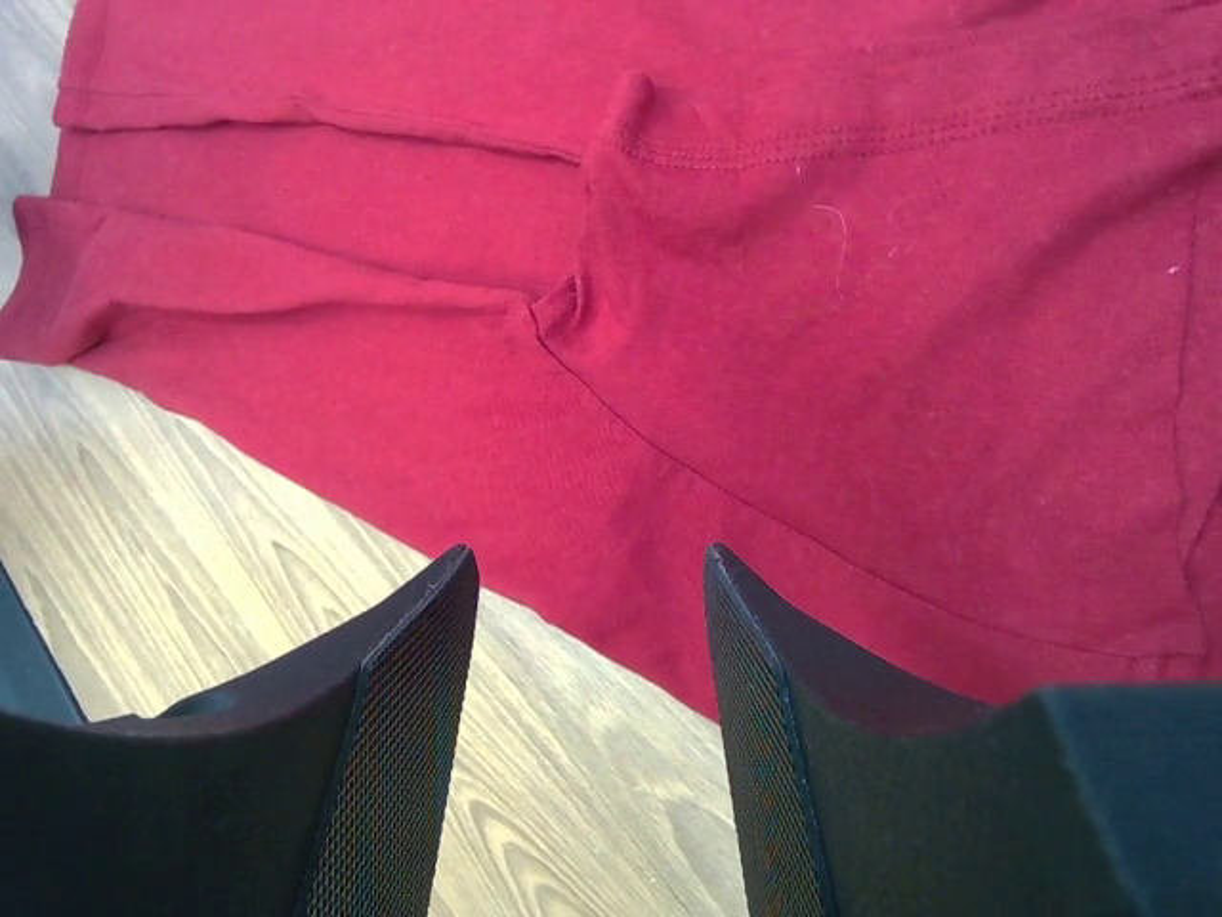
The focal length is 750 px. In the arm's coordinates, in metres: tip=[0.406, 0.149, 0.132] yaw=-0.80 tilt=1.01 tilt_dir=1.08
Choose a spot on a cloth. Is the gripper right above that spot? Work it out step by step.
Cloth: pixel (587, 291)
Going straight down, the gripper lands at: (745, 540)
Error right in the picture ~ -0.056 m
Error up in the picture ~ 0.090 m
Picture right, in the arm's axes = (cos(yaw), sin(yaw)) = (cos(-0.80), sin(-0.80)) = (0.697, -0.717)
Picture up, in the arm's axes = (-sin(yaw), cos(yaw)) = (0.717, 0.697)
Move = error right * picture right + error up * picture up = -0.056 * (0.697, -0.717) + 0.090 * (0.717, 0.697) = (0.025, 0.103) m
Target = tip + move = (0.406, 0.149) + (0.025, 0.103) = (0.431, 0.252) m
Length of the move = sqrt(0.025**2 + 0.103**2) = 0.106 m
Lined up (within 0.02 m)? 0.106 >= 0.02, so no
